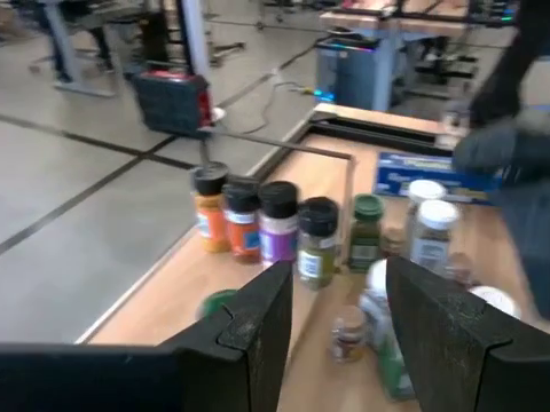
**Question:** Which is nearest the camera out of the spot at pixel [165, 66] and the spot at pixel [288, 74]?
a: the spot at pixel [165, 66]
b: the spot at pixel [288, 74]
**Answer:** a

**Question:** the spot at pixel [123, 128] or the spot at pixel [134, 55] nearer to camera
a: the spot at pixel [134, 55]
b: the spot at pixel [123, 128]
**Answer:** b

**Question:** From where this photo was taken, how far away is the spot at pixel [155, 142]?
a: 18.6 feet
b: 8.7 feet
**Answer:** b

**Question:** 6 feet: is the spot at pixel [47, 163] farther than that from the camera?
a: No
b: Yes
**Answer:** b

